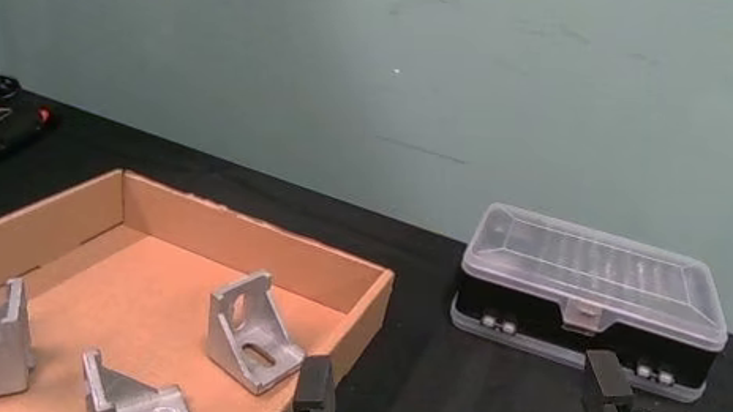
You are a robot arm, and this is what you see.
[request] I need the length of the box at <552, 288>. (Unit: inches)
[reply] around 6.1 inches
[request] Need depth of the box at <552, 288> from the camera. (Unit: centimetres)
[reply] around 36.3 centimetres
